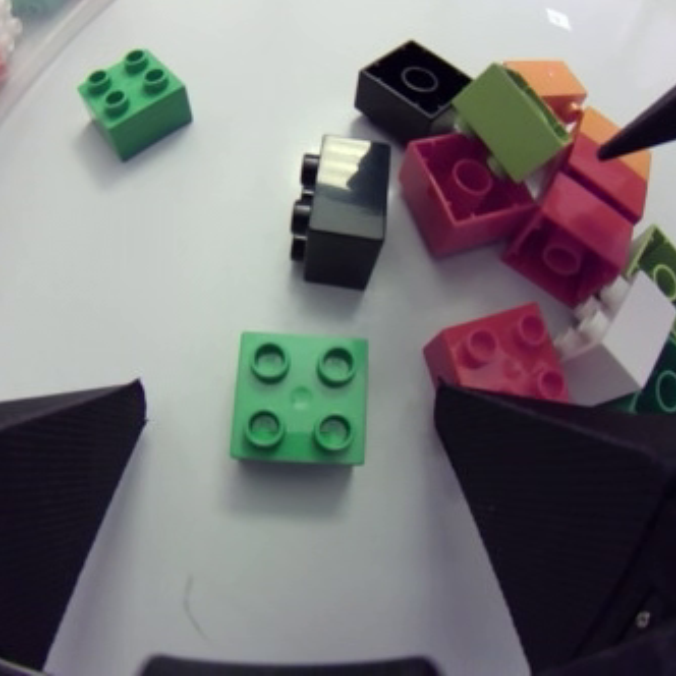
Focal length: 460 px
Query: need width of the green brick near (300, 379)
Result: It measures about 1.2 inches.
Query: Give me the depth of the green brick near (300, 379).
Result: It's 4.2 inches away.
